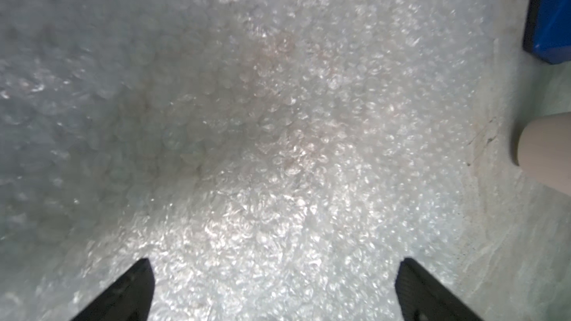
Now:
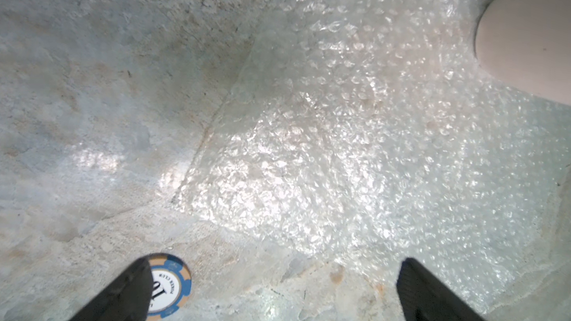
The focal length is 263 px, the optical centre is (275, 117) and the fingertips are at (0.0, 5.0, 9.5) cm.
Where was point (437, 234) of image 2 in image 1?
[347, 277]
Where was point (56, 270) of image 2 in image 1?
out of view
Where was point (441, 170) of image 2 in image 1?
[322, 208]
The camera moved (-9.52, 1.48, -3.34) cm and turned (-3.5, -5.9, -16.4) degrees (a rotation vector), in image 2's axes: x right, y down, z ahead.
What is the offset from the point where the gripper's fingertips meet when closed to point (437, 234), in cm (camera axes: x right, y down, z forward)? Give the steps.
Same point in image 1: (347, 277)
Lens distortion: small
With the camera's turn undone = (347, 277) rotated by (3.5, 5.9, 16.4) degrees = (327, 277)
Shift in x = 327 - 437 = -110 px
Pixels from centre = 327 - 275 = 52 px
Depth = (focal length * move right - pixels from centre * move ahead) / shift = (263 * (-9.52) - 52 * (-3.34)) / (-110) = (-2503.76 - (-173.68)) / (-110) = -2330.08 / (-110) = 21.2 cm
Right of the camera: about 13.2 cm
Down from the camera: about 8.8 cm
Offset = (right, down, depth) - fingertips = (13.2, 8.8, 21.2) - (0.0, 5.0, 9.5) = (13.2, 3.8, 11.7) cm
Would the fingertips close on that exact spot? no
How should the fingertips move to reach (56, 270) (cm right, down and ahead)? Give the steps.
Same point in image 1: out of view, so can't triangulate
Depth: about 13.9 cm
Right of the camera: about -11.6 cm
Down from the camera: about 7.6 cm
Offset = (right, down, depth) - fingertips = (-11.6, 7.6, 13.9) - (0.0, 5.0, 9.5) = (-11.6, 2.6, 4.4) cm
Would the fingertips close on that exact spot? no
